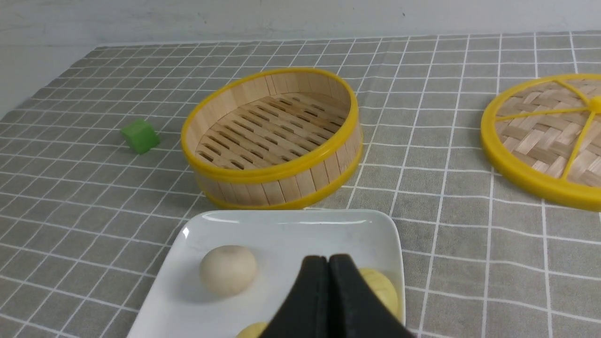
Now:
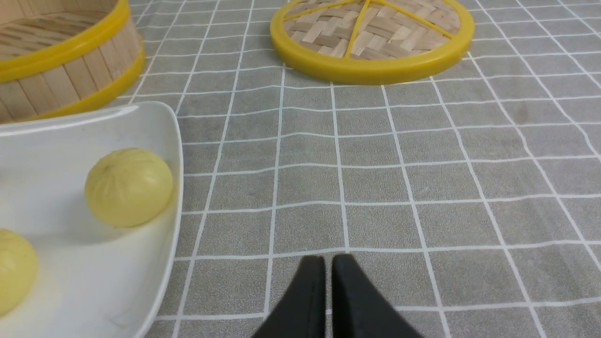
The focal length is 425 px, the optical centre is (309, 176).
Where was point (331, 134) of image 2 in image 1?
[541, 267]
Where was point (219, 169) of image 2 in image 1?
[431, 286]
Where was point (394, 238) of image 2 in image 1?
out of view
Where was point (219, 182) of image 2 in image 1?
[431, 301]
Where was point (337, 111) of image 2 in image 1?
[548, 238]
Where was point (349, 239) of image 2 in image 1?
out of view
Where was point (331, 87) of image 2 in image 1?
[542, 206]
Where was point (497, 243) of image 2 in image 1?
out of view
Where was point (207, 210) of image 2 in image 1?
[421, 330]
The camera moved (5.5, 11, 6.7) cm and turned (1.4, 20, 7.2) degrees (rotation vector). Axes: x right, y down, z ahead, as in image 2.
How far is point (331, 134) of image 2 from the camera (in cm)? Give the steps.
Same point in image 1: (541, 267)
Lens distortion: small
Corrected for the turn = (541, 267) rotated by (-1.4, -20, -7.2) degrees = (383, 249)
Shift in y = 249 - 134 = 115 px
Pixels from centre = 249 - 176 = 73 px
Depth = (focal length * move down - pixels from centre * move ahead) / shift = (425 * 11 - 73 * 6.7) / 115 = (4675 - 489.1) / 115 = 4185.9 / 115 = 36.4 cm
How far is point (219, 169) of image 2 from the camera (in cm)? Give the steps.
Same point in image 1: (431, 286)
Lens distortion: small
Corrected for the turn = (431, 286) rotated by (-1.4, -20, -7.2) degrees = (293, 286)
Shift in y = 286 - 169 = 117 px
Pixels from centre = 286 - 176 = 110 px
Depth = (focal length * move down - pixels from centre * move ahead) / shift = (425 * 11 - 110 * 6.7) / 117 = (4675 - 737) / 117 = 3938 / 117 = 33.7 cm
